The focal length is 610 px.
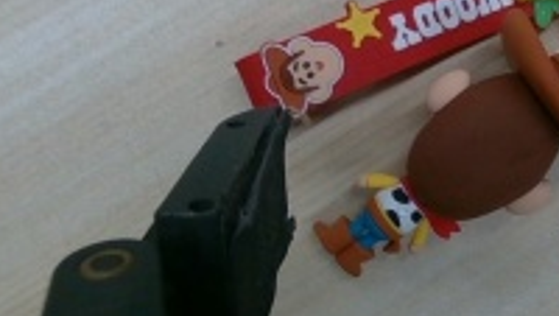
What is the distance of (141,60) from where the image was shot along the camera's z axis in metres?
0.146

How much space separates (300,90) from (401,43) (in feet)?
0.082

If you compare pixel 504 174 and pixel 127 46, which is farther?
pixel 127 46

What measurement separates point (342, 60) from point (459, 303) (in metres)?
0.067

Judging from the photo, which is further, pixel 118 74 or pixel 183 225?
pixel 118 74

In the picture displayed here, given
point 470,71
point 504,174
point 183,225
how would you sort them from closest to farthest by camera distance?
point 183,225 → point 504,174 → point 470,71

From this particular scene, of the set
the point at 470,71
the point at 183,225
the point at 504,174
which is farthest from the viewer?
the point at 470,71

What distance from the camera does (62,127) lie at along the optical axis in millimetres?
149

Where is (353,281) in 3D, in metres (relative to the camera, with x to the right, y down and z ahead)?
(0.018, 0.030, 0.149)

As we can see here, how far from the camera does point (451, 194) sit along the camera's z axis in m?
0.126

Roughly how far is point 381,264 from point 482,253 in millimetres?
25

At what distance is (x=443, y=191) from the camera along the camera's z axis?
126 millimetres

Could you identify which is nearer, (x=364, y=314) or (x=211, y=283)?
(x=211, y=283)

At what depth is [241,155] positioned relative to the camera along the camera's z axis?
0.282 feet

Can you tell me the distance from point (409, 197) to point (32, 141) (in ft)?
0.285

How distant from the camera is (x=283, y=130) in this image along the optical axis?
0.327 feet

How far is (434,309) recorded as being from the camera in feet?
0.487

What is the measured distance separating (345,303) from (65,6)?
95 mm

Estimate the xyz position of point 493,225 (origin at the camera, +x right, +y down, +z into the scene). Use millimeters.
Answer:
(53, 17, 146)

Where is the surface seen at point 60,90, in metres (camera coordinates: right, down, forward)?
(-0.049, -0.016, 0.148)

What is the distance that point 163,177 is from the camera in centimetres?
14.9

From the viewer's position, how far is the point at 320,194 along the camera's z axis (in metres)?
0.147

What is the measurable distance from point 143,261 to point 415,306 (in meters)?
0.093
